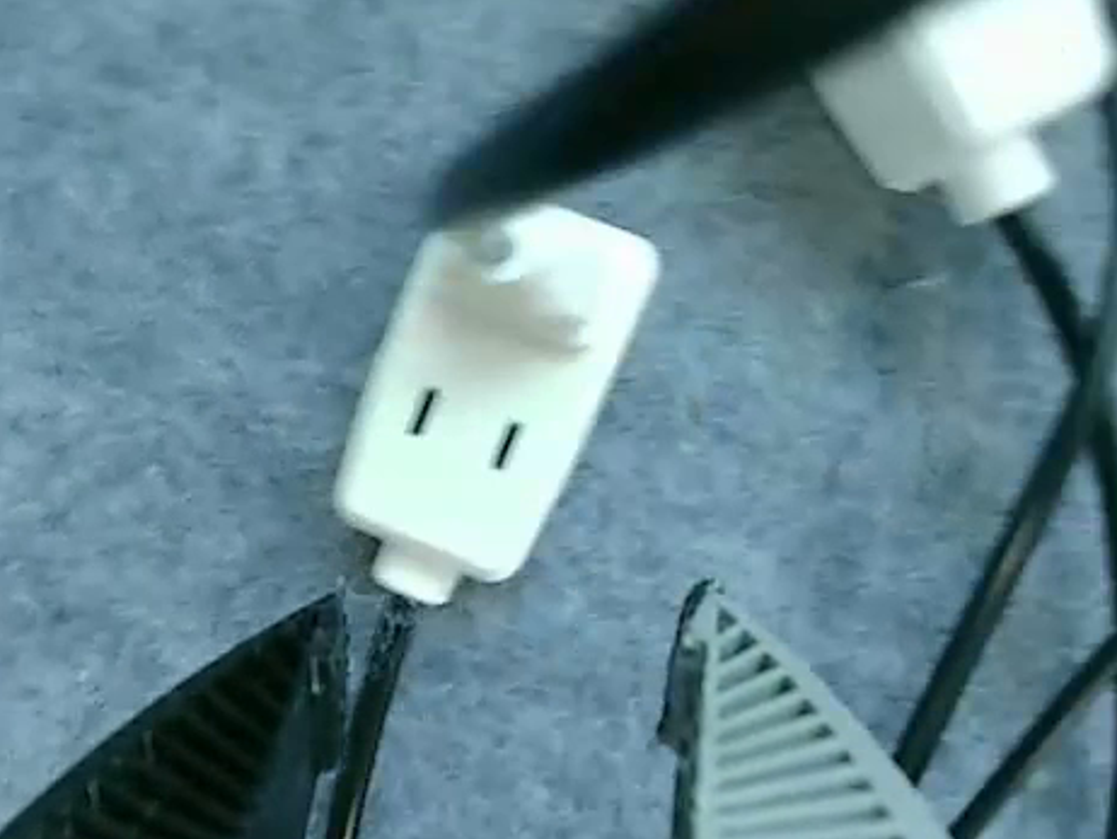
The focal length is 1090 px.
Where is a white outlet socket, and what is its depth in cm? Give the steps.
Location: (489, 417)
Endpoints: (376, 356), (583, 442)
Size in pixels = sqrt((583 - 376)**2 + (442 - 356)**2) = 224 px
Actual size ~ 2.9 cm
Distance = focal length * actual size / size in pixels = 1090 * 2.9 / 224 = 14.1 cm
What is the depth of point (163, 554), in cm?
17.1
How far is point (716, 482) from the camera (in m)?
0.152
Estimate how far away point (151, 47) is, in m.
0.163
